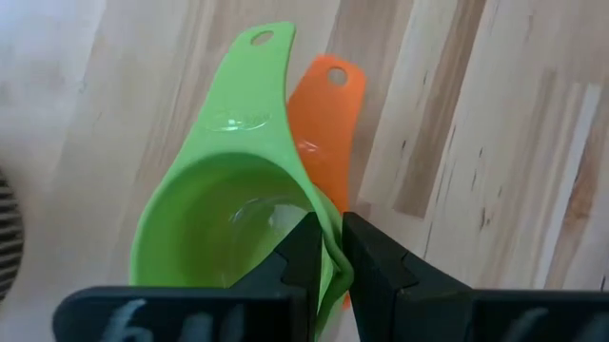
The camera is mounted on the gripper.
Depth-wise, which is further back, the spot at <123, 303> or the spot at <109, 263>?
spot at <109, 263>
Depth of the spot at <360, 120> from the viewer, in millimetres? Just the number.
190
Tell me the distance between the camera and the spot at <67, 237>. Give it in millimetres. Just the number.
182
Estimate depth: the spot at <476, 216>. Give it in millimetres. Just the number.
194
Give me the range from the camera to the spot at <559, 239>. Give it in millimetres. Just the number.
197
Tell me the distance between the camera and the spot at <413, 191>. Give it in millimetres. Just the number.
192
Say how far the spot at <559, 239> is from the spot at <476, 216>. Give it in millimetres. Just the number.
58
